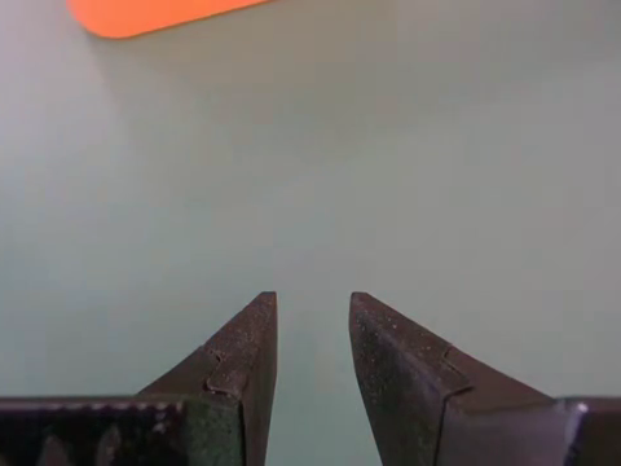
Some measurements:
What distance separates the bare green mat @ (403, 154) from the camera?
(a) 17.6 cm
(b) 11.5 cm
a
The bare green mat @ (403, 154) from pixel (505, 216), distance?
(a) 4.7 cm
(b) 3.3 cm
a
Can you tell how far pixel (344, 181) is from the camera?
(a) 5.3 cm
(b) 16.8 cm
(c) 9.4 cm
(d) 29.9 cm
b
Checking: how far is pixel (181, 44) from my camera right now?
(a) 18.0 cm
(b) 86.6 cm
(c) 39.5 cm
a
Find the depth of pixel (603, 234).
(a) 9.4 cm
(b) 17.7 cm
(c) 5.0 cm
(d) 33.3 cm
b
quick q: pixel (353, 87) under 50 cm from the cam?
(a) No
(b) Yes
b
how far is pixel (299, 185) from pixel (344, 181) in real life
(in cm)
1.8 cm
